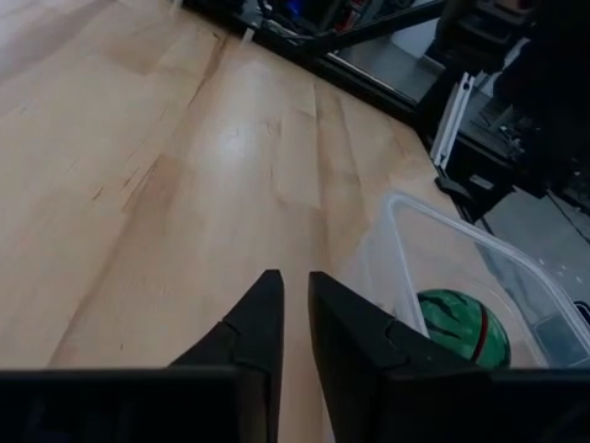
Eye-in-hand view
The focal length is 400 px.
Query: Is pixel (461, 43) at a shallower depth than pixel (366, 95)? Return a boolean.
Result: true
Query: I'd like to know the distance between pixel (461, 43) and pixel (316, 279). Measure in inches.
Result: 5.0 inches
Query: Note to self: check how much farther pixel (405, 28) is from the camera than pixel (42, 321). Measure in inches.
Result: 17.2 inches
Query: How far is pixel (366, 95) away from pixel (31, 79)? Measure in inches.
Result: 19.4 inches
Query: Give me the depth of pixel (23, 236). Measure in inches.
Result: 7.1 inches
